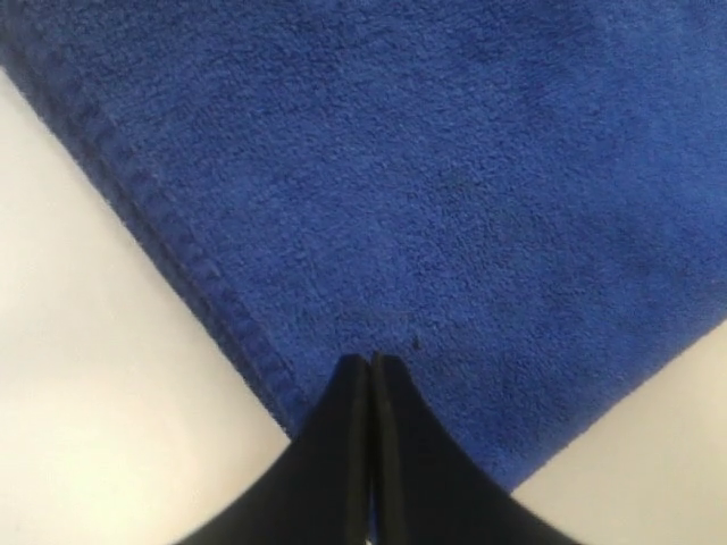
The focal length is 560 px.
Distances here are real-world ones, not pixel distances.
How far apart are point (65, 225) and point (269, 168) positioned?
44 millimetres

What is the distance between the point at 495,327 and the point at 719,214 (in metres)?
0.075

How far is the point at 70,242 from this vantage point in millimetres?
118

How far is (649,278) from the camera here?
155 millimetres

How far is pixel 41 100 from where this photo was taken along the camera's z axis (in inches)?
4.38

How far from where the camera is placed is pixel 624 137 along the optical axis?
14.8 centimetres

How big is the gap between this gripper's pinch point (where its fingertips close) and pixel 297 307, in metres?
0.025

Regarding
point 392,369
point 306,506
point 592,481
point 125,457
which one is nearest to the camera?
point 306,506

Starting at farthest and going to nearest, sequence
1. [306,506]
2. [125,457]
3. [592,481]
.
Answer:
[592,481]
[125,457]
[306,506]

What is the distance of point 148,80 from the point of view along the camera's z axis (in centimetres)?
11.5

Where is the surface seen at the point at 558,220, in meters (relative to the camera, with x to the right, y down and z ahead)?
(0.051, -0.007, 0.146)

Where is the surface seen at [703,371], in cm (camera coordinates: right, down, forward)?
(10.7, 3.9, 17.6)

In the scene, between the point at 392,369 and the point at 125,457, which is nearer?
the point at 392,369

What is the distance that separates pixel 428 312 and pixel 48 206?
0.285ft

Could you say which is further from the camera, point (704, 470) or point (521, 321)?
point (704, 470)

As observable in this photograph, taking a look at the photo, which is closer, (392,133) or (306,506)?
(306,506)

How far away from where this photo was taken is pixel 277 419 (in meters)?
0.132

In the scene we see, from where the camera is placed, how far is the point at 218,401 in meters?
0.133

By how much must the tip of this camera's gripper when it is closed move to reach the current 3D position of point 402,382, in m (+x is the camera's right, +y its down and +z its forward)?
(0.006, -0.007, -0.018)

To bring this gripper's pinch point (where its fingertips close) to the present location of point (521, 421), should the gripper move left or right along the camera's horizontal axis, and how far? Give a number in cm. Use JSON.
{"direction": "right", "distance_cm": 4.0}

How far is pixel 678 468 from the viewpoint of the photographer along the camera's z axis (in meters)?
0.179

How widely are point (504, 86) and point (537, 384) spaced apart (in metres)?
0.077

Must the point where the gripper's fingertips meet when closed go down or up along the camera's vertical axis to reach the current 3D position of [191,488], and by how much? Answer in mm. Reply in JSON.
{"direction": "down", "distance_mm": 26}

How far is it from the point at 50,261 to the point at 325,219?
5.8 centimetres

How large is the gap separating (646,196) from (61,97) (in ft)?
0.469

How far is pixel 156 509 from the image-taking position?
13.2 cm

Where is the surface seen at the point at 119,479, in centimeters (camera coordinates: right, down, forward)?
(-5.5, 5.3, 12.9)
